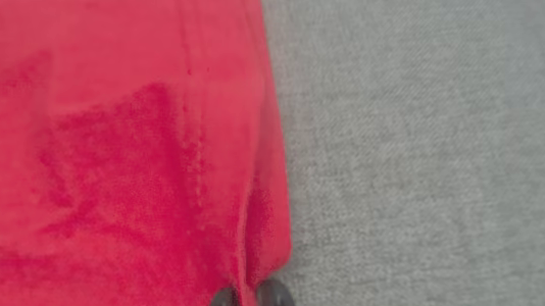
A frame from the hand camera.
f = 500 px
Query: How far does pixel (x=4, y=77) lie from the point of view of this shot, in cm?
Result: 13.8 centimetres
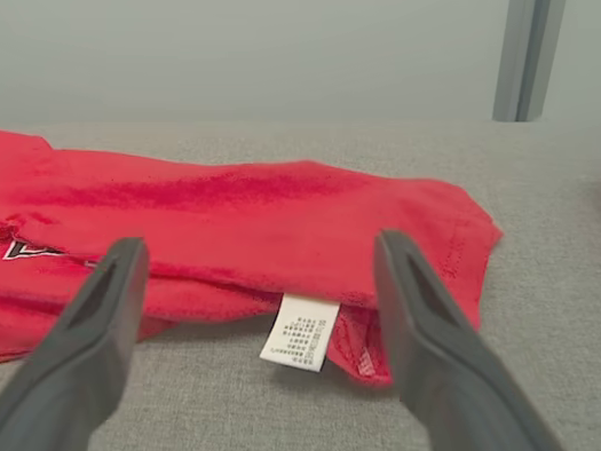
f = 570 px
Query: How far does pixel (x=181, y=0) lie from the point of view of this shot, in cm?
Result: 71.3 centimetres
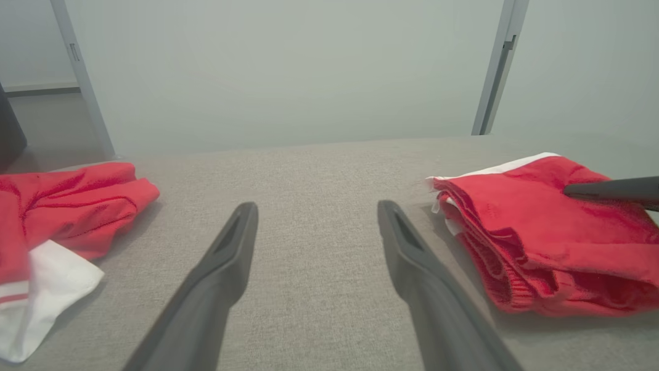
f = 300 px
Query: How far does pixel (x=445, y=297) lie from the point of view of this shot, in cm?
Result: 6.8 centimetres
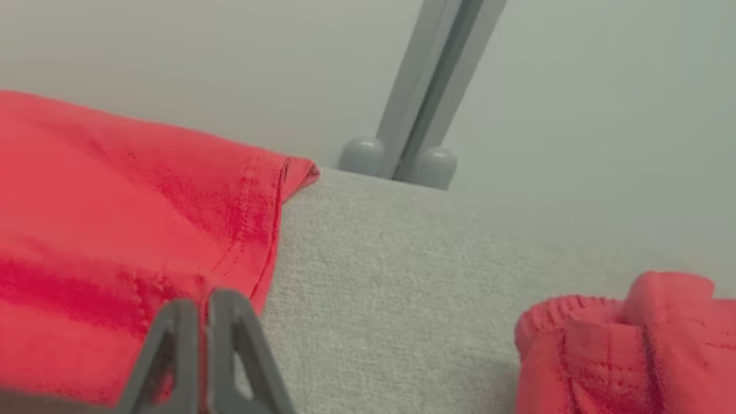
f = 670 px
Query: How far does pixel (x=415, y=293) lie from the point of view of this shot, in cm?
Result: 29.2 centimetres
